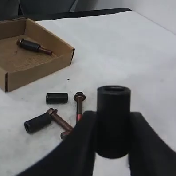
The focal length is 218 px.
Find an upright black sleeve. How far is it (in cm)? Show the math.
Location: (113, 123)
Opposite edges: (113, 158), (114, 85)
Apparent span = sqrt((114 - 113)^2 + (158 - 85)^2) = 73 px
Actual span: about 3.6 cm
Distance from the camera = focal length * actual span / apparent span = 218 * 3.6 / 73 = 10.8 cm
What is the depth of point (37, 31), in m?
0.486
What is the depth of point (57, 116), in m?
0.328
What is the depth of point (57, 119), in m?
0.324
